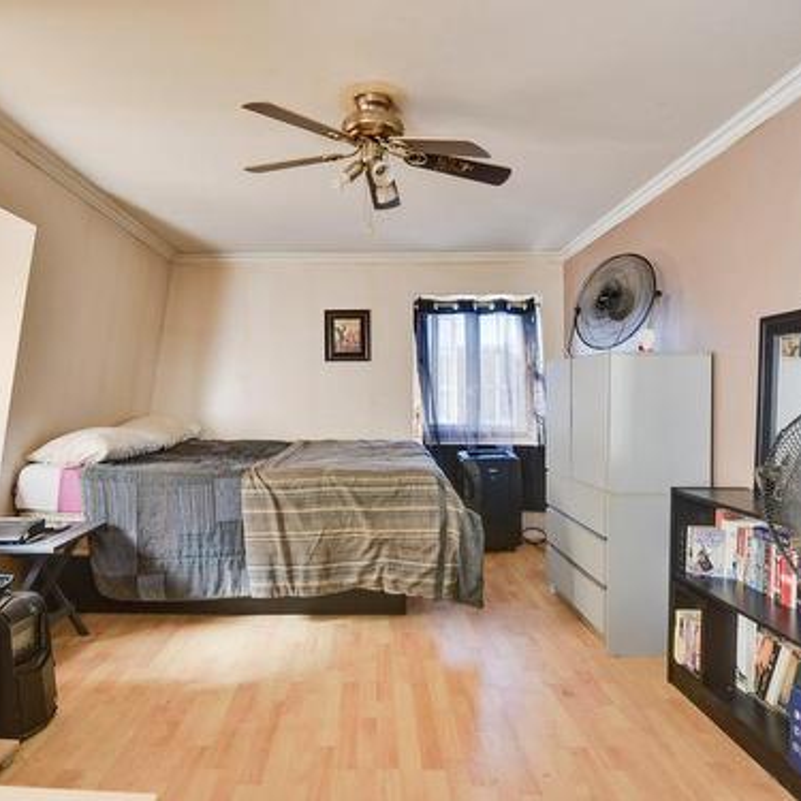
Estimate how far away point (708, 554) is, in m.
2.334
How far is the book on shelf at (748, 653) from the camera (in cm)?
217.2
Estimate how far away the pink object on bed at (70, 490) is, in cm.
303.3
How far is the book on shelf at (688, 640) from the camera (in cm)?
235.6
